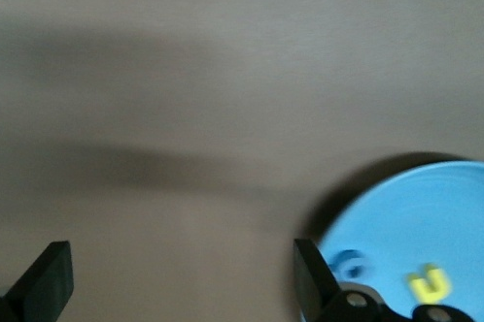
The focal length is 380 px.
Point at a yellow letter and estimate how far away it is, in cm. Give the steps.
Position in the image: (428, 284)
Opposite edges: (413, 295), (445, 275)
Apparent size = √((445 − 413)² + (295 − 275)²) = 38 px
Physical size ≈ 2.8 cm
Distance = focal length × physical size ÷ apparent size = 380 × 2.8 ÷ 38 = 28.0 cm
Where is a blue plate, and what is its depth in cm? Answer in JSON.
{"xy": [467, 212], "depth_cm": 27.4}
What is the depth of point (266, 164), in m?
0.265
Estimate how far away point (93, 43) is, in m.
0.247
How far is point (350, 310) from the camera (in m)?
0.099
